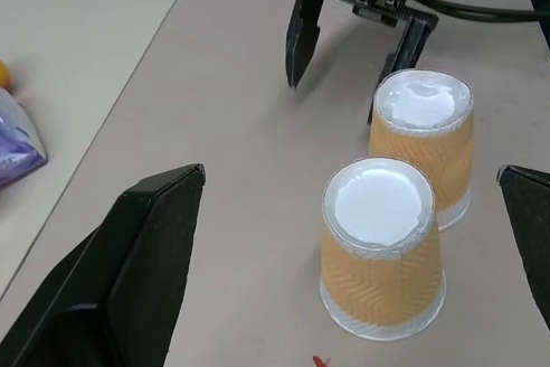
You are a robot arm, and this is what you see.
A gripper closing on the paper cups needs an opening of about 2.3 inches.
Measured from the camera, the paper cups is 7.4 inches away.
